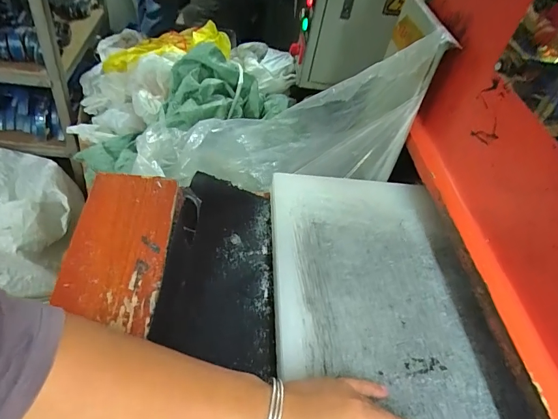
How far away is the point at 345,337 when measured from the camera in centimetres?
42.4

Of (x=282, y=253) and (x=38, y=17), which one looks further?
(x=38, y=17)

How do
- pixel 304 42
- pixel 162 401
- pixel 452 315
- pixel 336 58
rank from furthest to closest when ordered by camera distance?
pixel 336 58
pixel 304 42
pixel 452 315
pixel 162 401

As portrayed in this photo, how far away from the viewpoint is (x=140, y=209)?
20.14 inches

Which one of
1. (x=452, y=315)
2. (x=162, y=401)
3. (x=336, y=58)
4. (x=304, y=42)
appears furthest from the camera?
(x=336, y=58)

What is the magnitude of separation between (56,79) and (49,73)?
21 millimetres

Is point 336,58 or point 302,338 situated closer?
point 302,338

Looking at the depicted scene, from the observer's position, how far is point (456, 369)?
0.417 m

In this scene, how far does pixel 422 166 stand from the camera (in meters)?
0.548

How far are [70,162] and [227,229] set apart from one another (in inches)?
40.27

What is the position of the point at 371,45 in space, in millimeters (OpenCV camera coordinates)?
(273, -482, 1163)

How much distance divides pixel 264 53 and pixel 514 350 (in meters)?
1.114

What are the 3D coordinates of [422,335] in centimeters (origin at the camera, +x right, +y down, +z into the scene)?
(16.0, 14.0, 43.9)

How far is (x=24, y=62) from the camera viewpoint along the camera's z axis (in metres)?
1.058

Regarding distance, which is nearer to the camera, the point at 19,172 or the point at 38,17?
the point at 38,17

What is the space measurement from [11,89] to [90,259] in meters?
1.064

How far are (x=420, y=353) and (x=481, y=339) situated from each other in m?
0.078

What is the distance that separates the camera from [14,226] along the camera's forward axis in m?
1.148

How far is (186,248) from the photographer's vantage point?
0.475 m

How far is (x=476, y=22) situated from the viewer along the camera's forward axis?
1.561ft

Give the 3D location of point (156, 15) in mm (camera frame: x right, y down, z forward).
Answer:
(-453, -715, 1457)

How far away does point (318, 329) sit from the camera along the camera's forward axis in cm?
42.5

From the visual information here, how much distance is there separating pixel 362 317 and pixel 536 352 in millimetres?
163
